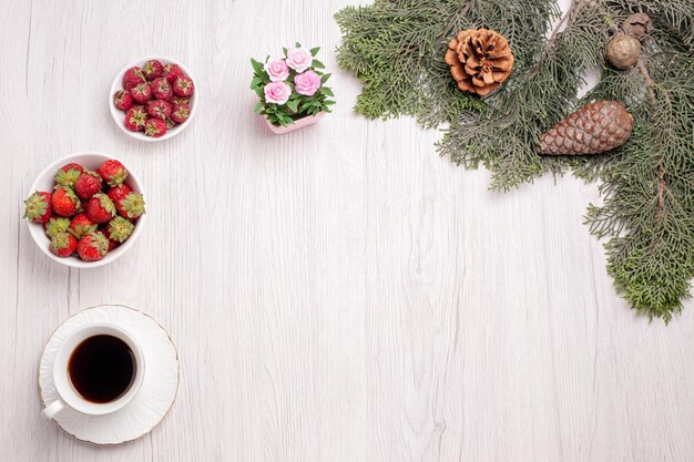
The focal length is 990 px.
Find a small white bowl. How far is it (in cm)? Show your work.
Position in the image: (48, 187)
Opposite edges: (74, 153), (90, 267)
Span in pixels = sqrt((90 - 74)^2 + (267 - 153)^2) = 115 px
Physical span: about 11.9 cm
Distance = focal length * physical span / span in pixels = 990 * 11.9 / 115 = 102.4 cm
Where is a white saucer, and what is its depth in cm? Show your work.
Position in the image: (148, 393)
Opposite edges: (90, 441), (148, 316)
Span in pixels = sqrt((148 - 90)^2 + (441 - 316)^2) = 138 px
Physical span: about 14.5 cm
Distance = focal length * physical span / span in pixels = 990 * 14.5 / 138 = 104.0 cm
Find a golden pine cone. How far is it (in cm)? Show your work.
Position in the image: (589, 130)
Opposite edges: (539, 147), (632, 116)
Span in pixels = sqrt((632 - 539)^2 + (147 - 116)^2) = 98 px
Physical span: about 10.6 cm
Distance = focal length * physical span / span in pixels = 990 * 10.6 / 98 = 107.1 cm
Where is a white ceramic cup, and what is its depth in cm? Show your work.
Position in the image: (68, 386)
Opposite edges: (47, 418), (129, 334)
Span in pixels = sqrt((129 - 47)^2 + (418 - 334)^2) = 117 px
Physical span: about 11.8 cm
Distance = focal length * physical span / span in pixels = 990 * 11.8 / 117 = 99.8 cm
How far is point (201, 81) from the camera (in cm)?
111.0
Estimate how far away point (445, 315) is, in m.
1.108
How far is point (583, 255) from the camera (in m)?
1.125
